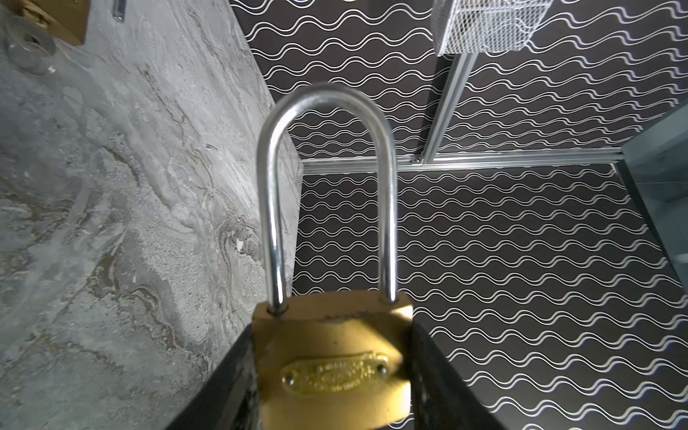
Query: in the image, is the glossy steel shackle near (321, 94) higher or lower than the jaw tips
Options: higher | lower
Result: higher
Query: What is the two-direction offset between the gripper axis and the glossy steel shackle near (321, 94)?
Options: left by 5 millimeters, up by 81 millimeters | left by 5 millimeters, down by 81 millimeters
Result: left by 5 millimeters, up by 81 millimeters
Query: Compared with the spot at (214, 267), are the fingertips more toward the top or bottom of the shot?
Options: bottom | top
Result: bottom
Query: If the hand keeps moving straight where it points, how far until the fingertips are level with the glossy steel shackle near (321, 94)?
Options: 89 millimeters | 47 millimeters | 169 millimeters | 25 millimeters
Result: 25 millimeters
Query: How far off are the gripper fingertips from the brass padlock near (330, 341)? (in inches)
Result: 0.5 inches
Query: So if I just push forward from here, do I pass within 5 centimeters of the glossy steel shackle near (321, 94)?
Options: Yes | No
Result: No
